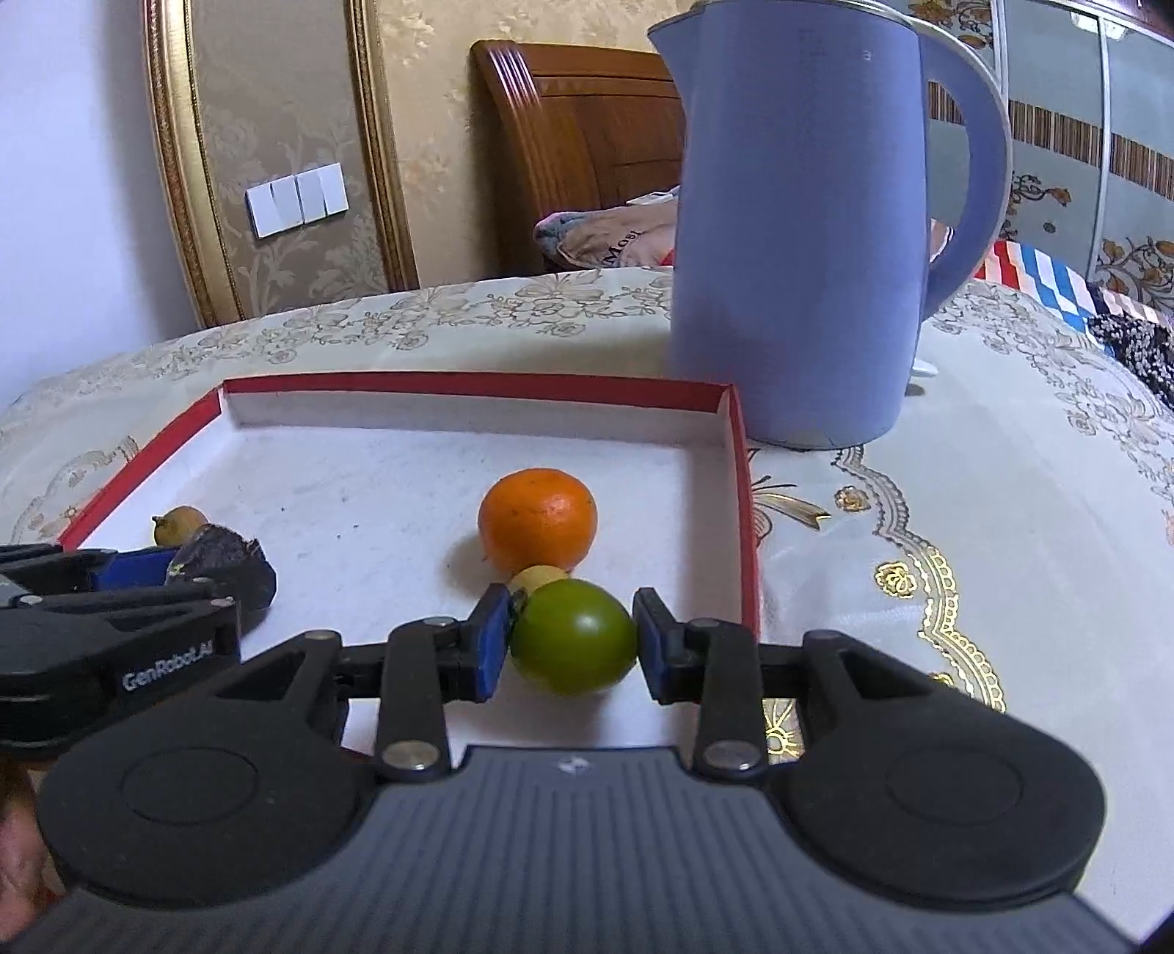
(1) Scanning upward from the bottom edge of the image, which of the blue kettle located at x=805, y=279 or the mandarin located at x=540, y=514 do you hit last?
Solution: the blue kettle
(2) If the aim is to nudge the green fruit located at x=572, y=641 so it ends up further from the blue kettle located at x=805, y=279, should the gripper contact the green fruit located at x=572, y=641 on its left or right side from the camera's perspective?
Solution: right
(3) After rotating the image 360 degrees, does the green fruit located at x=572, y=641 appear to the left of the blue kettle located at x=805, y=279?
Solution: yes
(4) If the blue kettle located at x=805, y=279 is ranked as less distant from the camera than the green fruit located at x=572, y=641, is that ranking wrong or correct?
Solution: wrong
